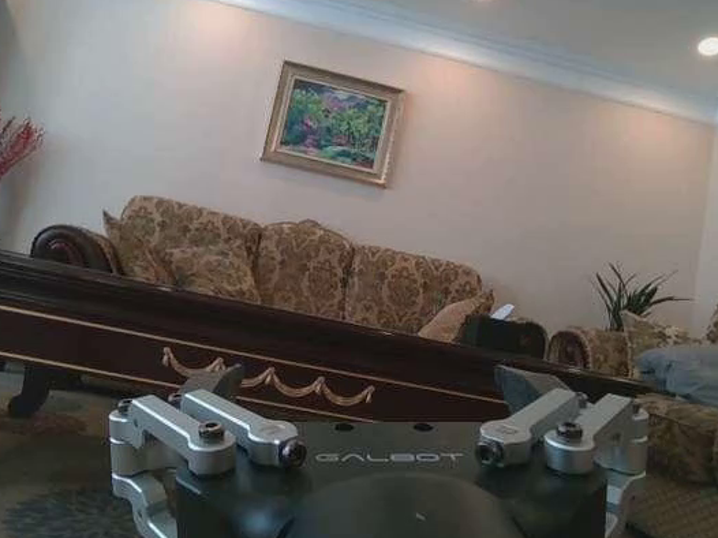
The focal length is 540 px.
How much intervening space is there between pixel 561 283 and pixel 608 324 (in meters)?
0.389

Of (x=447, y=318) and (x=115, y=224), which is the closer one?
(x=115, y=224)

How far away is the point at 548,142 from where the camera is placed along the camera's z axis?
353.9cm

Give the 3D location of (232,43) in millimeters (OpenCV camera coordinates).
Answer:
(-790, -1416, 3283)

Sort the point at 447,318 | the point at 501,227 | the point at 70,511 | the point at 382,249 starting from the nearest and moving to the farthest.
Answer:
the point at 70,511 → the point at 447,318 → the point at 382,249 → the point at 501,227

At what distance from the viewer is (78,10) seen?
316.0 cm

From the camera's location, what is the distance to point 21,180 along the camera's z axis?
3044 mm

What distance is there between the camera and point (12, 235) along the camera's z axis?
3.016m

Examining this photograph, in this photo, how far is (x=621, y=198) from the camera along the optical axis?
3585mm

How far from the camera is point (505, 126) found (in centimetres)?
350.5

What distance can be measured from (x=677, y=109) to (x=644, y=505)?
3036 millimetres

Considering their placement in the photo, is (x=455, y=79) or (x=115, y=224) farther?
(x=455, y=79)

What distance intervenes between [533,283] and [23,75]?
336.8cm

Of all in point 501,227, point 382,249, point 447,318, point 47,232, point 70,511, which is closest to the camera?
point 70,511

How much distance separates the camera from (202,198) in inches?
125.46

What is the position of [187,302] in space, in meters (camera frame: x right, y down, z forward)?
(-0.350, 0.068, 1.088)

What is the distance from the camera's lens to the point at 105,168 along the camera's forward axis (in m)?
3.120

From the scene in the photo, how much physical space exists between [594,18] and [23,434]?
3.465 m

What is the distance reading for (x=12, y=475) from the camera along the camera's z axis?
125.2 centimetres

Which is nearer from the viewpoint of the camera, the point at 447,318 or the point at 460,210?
the point at 447,318

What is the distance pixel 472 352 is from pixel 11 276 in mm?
970

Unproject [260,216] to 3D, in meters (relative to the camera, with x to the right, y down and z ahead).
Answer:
(-0.601, -0.320, 3.233)

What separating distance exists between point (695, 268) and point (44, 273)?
3863 mm
